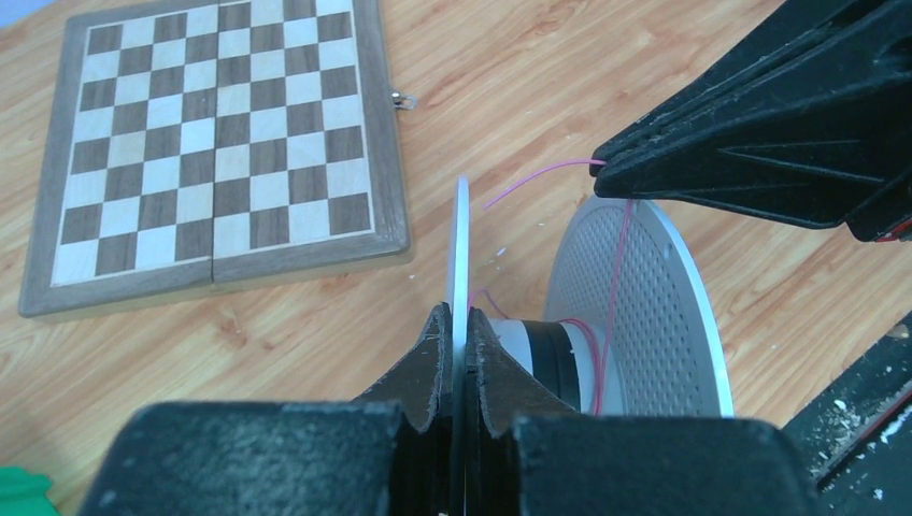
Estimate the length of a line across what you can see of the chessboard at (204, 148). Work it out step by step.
Actual size ≈ 28.8 cm
Edge pixels: (43, 166), (395, 128)
Size in pixels = √((395 − 43)² + (166 − 128)²) = 354 px
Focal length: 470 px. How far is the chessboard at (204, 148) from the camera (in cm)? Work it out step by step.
Depth = focal length × actual size / size in pixels = 470 × 28.8 / 354 = 38.2 cm
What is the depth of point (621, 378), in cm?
16.8
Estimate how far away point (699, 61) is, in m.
0.40
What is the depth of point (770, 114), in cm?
12.1
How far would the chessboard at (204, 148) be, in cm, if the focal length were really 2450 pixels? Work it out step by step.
Depth = focal length × actual size / size in pixels = 2450 × 28.8 / 354 = 199.3 cm
